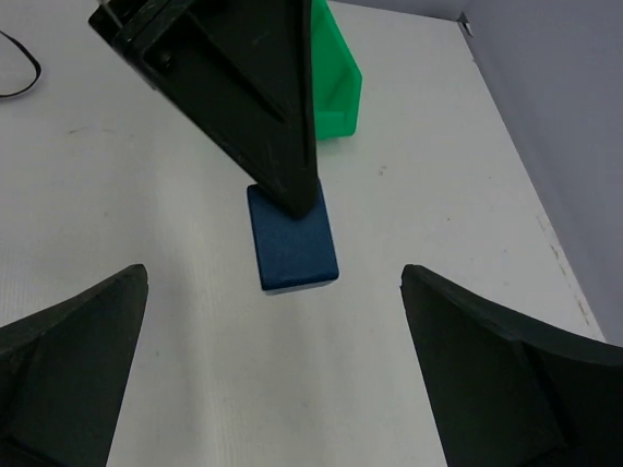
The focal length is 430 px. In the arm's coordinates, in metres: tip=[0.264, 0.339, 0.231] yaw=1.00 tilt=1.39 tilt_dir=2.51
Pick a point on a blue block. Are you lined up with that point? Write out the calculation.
Blue block: pixel (297, 259)
Where the gripper would land if lowered straight down: (271, 272)
Error right in the picture ≈ 0.010 m
Error up in the picture ≈ 0.005 m
Picture right, in the arm's axes = (cos(yaw), sin(yaw)) = (cos(1.00), sin(1.00)) = (0.540, 0.841)
Picture up, in the arm's axes = (-sin(yaw), cos(yaw)) = (-0.841, 0.540)
Move = error right × picture right + error up × picture up = 0.010 × (0.540, 0.841) + 0.005 × (-0.841, 0.540) = (0.001, 0.011) m
Target = tip + move = (0.264, 0.339) + (0.001, 0.011) = (0.265, 0.350) m
Distance to move = √(0.001² + 0.011²) = 0.011 m
Lined up (within 0.02 m)? 0.011 < 0.02, so yes
